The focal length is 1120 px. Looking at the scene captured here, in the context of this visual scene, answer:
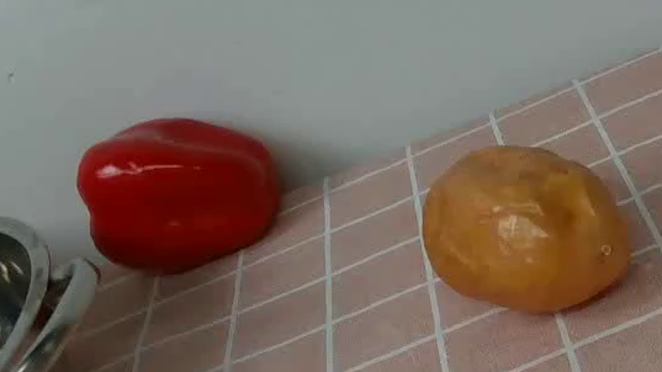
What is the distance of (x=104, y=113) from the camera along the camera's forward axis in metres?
0.614

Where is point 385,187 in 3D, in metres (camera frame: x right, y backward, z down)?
(0.028, -0.582, 0.001)

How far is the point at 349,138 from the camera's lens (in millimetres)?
619

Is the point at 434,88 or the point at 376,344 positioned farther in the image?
the point at 434,88

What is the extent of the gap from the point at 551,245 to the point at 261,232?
231 millimetres

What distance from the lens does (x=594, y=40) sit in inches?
23.08

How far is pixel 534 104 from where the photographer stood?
1.935ft

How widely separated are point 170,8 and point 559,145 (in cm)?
20.8

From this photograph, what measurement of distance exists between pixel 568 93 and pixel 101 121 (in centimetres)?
24.8

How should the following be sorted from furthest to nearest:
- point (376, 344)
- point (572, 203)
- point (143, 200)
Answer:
point (143, 200) → point (376, 344) → point (572, 203)

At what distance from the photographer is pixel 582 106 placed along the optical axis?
1.844 feet

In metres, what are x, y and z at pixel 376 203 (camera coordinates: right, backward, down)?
(0.023, -0.573, 0.009)

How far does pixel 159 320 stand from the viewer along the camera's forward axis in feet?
1.888

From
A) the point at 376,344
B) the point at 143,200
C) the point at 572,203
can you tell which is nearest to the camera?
the point at 572,203

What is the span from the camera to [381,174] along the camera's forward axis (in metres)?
0.597

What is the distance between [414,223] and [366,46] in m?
0.108

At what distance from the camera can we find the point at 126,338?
0.575 m

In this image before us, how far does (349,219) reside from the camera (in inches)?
22.45

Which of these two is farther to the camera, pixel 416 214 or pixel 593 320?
pixel 416 214

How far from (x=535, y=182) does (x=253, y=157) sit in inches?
8.49

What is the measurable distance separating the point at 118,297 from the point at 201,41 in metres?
0.143

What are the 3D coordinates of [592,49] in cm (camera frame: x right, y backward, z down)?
(14.0, -59.0, -7.4)

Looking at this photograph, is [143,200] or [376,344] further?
[143,200]
